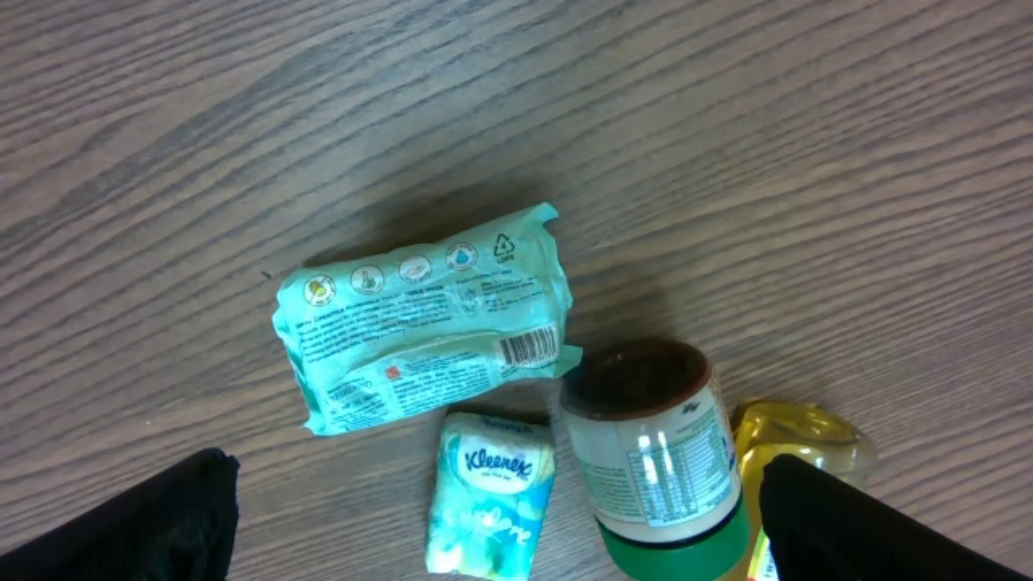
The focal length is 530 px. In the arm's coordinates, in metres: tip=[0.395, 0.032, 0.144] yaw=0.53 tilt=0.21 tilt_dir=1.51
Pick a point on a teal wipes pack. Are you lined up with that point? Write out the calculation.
Teal wipes pack: at (496, 462)
Going straight down, the gripper lands at: (478, 295)
Gap right in the picture: about 0.007 m
Gap up in the picture: about -0.076 m
Picture right, in the arm's axes = (cos(yaw), sin(yaw)) = (cos(0.53), sin(0.53)) = (0.863, 0.506)
Picture up, in the arm's axes = (-sin(yaw), cos(yaw)) = (-0.506, 0.863)
Move = gap right * picture right + gap up * picture up = 0.007 * (0.863, 0.506) + (-0.076) * (-0.506, 0.863) = (0.044, -0.062) m
Goal = tip + move = (0.395, 0.032) + (0.044, -0.062) = (0.439, -0.030) m
Length of the move = sqrt(0.044^2 + (-0.062)^2) = 0.076 m
Lined up (within 0.02 m)? 0.076 >= 0.02, so no
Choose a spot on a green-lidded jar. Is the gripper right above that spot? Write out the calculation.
Green-lidded jar: at (643, 409)
Going straight down, the gripper lands at: (478, 295)
Gap right in the picture: about 0.058 m
Gap up in the picture: about -0.035 m
Picture right, in the arm's axes = (cos(yaw), sin(yaw)) = (cos(0.53), sin(0.53)) = (0.863, 0.506)
Picture up, in the arm's axes = (-sin(yaw), cos(yaw)) = (-0.506, 0.863)
Move = gap right * picture right + gap up * picture up = 0.058 * (0.863, 0.506) + (-0.035) * (-0.506, 0.863) = (0.068, -0.001) m
Goal = tip + move = (0.395, 0.032) + (0.068, -0.001) = (0.463, 0.031) m
Length of the move = sqrt(0.068^2 + (-0.001)^2) = 0.068 m
Lined up (within 0.02 m)? 0.068 >= 0.02, so no
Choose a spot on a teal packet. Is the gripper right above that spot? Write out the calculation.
Teal packet: at (422, 323)
Going straight down, the gripper lands at: (478, 295)
Gap right in the picture: about -0.024 m
Gap up in the picture: about -0.013 m
Picture right, in the arm's axes = (cos(yaw), sin(yaw)) = (cos(0.53), sin(0.53)) = (0.863, 0.506)
Picture up, in the arm's axes = (-sin(yaw), cos(yaw)) = (-0.506, 0.863)
Move = gap right * picture right + gap up * picture up = -0.024 * (0.863, 0.506) + (-0.013) * (-0.506, 0.863) = (-0.014, -0.023) m
Goal = tip + move = (0.395, 0.032) + (-0.014, -0.023) = (0.381, 0.009) m
Length of the move = sqrt((-0.014)^2 + (-0.023)^2) = 0.027 m
Lined up (within 0.02 m)? 0.027 >= 0.02, so no
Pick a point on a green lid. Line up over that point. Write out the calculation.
Green lid: at (707, 551)
Going straight down, the gripper lands at: (478, 295)
Gap right in the picture: about 0.087 m
Gap up in the picture: about -0.096 m
Picture right, in the arm's axes = (cos(yaw), sin(yaw)) = (cos(0.53), sin(0.53)) = (0.863, 0.506)
Picture up, in the arm's axes = (-sin(yaw), cos(yaw)) = (-0.506, 0.863)
Move = gap right * picture right + gap up * picture up = 0.087 * (0.863, 0.506) + (-0.096) * (-0.506, 0.863) = (0.124, -0.039) m
Goal = tip + move = (0.395, 0.032) + (0.124, -0.039) = (0.519, -0.007) m
Length of the move = sqrt(0.124^2 + (-0.039)^2) = 0.130 m
Lined up already (within 0.02 m)? 0.130 >= 0.02, so no
